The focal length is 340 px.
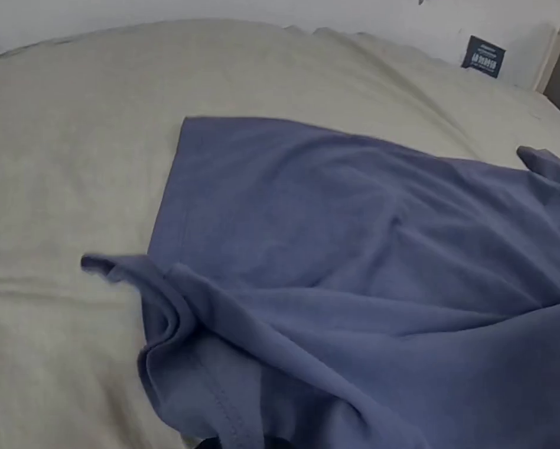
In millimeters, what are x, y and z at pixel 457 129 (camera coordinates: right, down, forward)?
(245, -139, 425)

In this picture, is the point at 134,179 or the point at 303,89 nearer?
the point at 134,179

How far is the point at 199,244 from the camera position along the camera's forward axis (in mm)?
200

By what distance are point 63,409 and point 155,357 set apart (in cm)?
5.3

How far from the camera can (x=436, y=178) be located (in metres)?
0.292

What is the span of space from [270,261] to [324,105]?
0.858 feet

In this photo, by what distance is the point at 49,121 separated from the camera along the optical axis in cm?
30.3

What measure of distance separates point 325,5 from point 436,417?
1011 mm

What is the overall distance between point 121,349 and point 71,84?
41.5cm

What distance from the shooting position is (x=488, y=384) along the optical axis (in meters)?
0.157

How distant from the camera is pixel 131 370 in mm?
138

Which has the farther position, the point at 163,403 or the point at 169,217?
the point at 169,217

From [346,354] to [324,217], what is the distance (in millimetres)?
99

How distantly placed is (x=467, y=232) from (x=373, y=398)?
0.161 m

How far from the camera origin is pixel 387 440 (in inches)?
5.05

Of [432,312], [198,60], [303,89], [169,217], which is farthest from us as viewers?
[198,60]

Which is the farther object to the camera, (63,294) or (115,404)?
(63,294)

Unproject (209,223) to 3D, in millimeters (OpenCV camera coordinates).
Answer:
(-45, -1, 214)

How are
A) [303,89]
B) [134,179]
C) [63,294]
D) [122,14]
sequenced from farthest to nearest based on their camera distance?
[122,14], [303,89], [134,179], [63,294]

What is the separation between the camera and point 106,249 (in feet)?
0.615

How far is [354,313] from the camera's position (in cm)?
17.3

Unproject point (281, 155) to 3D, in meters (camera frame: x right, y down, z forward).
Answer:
(0.002, -0.056, 0.274)

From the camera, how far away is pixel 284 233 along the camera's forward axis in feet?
0.698
